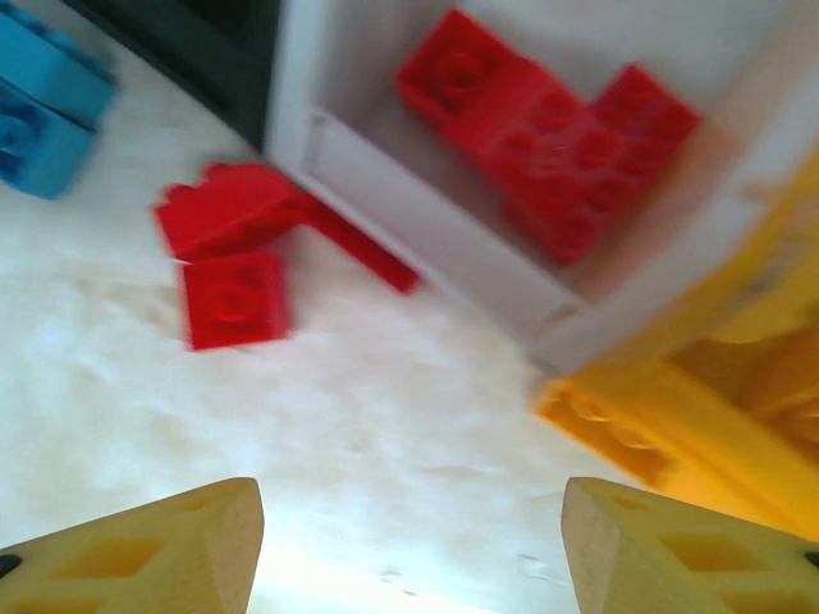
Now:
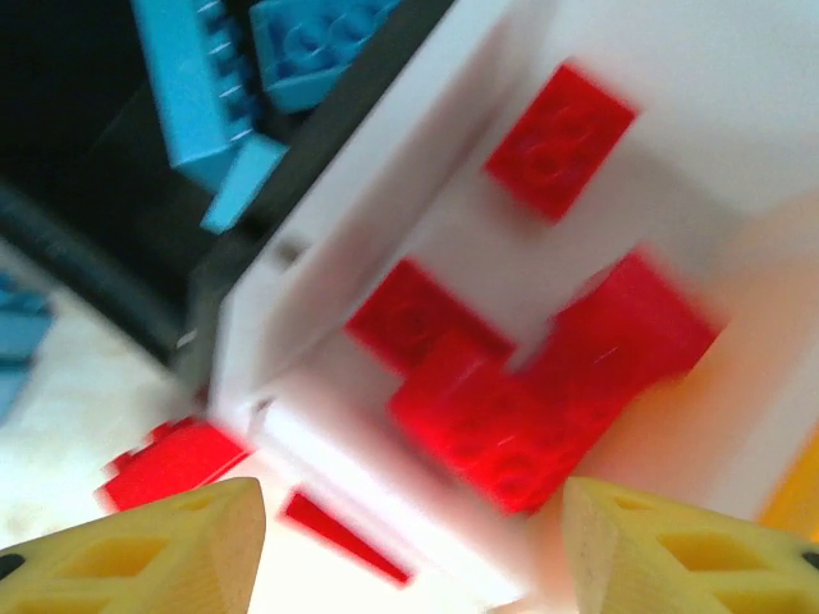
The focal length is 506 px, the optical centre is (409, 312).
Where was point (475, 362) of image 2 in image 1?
[522, 88]
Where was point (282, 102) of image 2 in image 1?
out of view
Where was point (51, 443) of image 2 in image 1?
[116, 209]
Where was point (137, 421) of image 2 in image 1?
hidden
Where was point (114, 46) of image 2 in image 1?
out of view
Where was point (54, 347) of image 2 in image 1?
[119, 121]
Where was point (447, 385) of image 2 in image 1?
[493, 110]
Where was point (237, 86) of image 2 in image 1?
out of view
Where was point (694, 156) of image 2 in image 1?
out of view
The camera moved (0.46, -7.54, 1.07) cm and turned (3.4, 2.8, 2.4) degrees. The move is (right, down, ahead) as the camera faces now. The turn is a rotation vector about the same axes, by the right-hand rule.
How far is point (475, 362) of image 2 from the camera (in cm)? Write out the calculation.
Same point in image 1: (522, 88)
Lens distortion: small
With the camera's turn undone = (522, 88) rotated by (-3.4, -2.8, -2.4) degrees = (485, 121)
Disparity in y = 121 - 362 = -241 px
Pixels from centre = 121 - 312 = -191 px
Depth = (focal length · move down - pixels from centre · move ahead) / disparity = (506 · (-7.54) - (-191) · 1.07) / (-241) = (-3815.24 - (-204.37)) / (-241) = -3610.87 / (-241) = 15.0 cm
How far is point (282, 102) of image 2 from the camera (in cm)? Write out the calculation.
Same point in image 1: out of view, so can't triangulate
Estimated depth ≈ 17.6 cm
